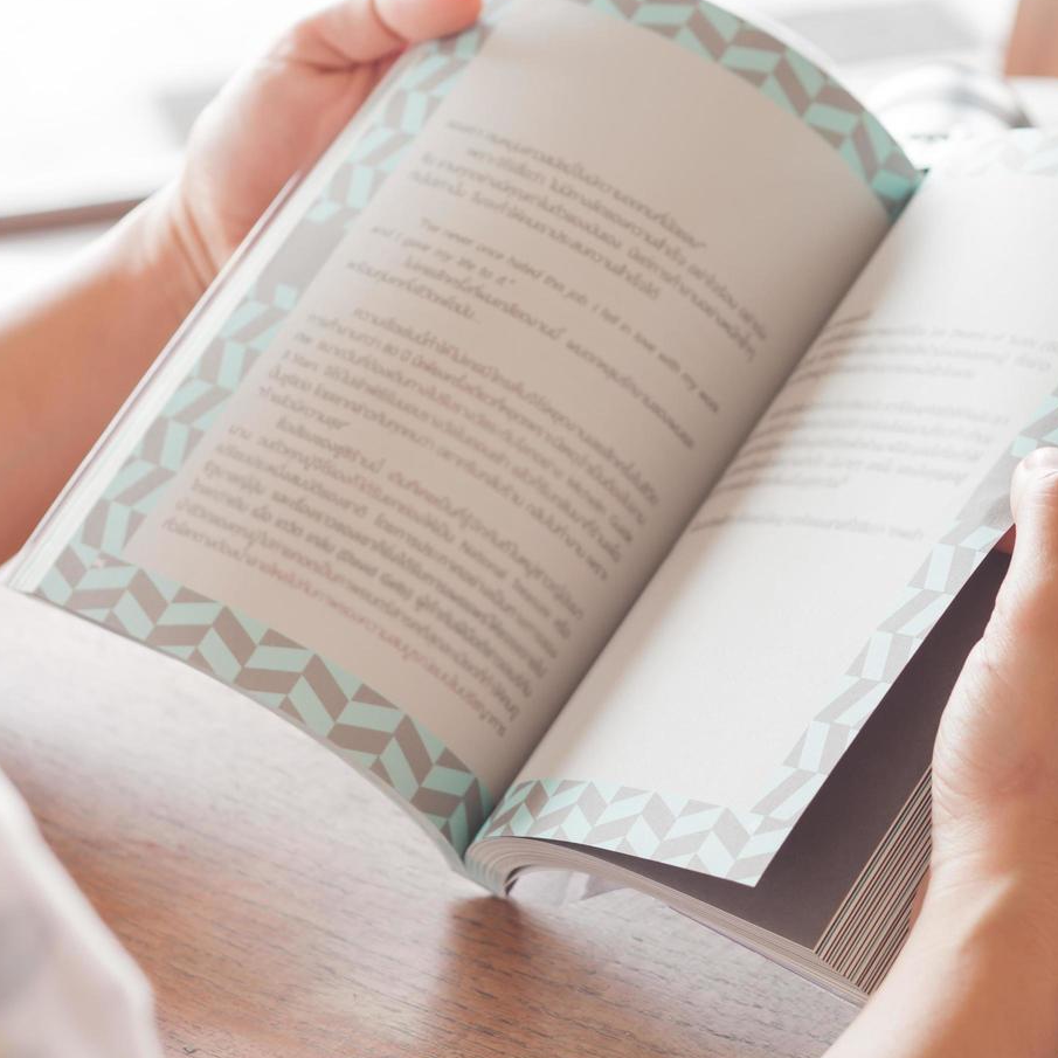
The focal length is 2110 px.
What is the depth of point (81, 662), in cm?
55.8
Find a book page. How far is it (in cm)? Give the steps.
Pixel: (488, 380)
Edges: (247, 690), (762, 36)
Size in the image = sqrt((762 - 247)**2 + (690 - 36)**2) = 832 px
Physical size ~ 19.5 cm
Distance = focal length * physical size / size in the image = 2110 * 19.5 / 832 = 49.5 cm
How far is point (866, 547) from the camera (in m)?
0.465
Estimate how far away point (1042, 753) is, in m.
0.426
